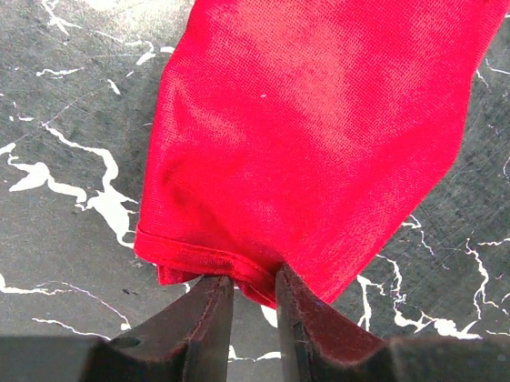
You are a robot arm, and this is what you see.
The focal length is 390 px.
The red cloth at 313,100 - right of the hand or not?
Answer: Yes.
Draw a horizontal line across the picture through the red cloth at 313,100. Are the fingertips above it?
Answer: No.
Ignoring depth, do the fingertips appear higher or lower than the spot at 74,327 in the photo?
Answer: Higher.
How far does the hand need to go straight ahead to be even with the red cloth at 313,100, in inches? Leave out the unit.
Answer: 0.7
